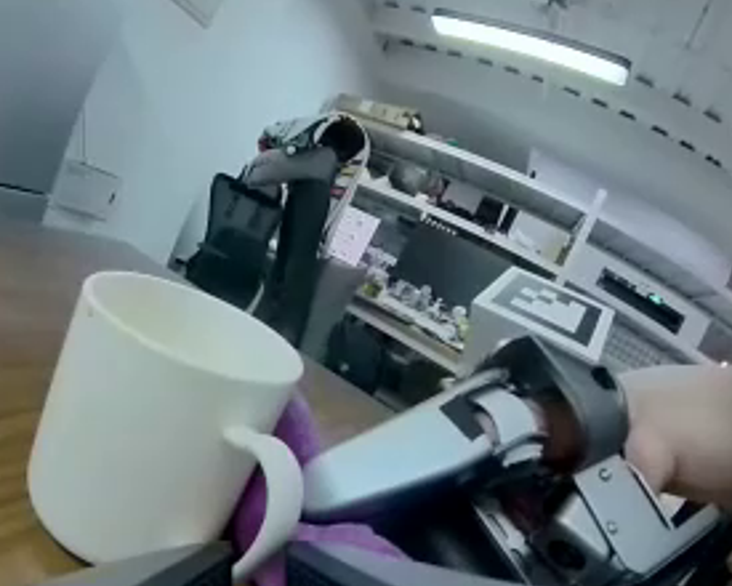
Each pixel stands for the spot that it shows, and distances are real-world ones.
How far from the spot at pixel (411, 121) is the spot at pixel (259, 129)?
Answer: approximately 1.22 meters
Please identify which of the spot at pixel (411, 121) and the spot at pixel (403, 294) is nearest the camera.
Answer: the spot at pixel (403, 294)
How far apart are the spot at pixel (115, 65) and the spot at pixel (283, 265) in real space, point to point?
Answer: approximately 1.16 meters
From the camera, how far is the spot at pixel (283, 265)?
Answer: approximately 1.41 meters
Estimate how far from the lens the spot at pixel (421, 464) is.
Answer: approximately 0.14 meters
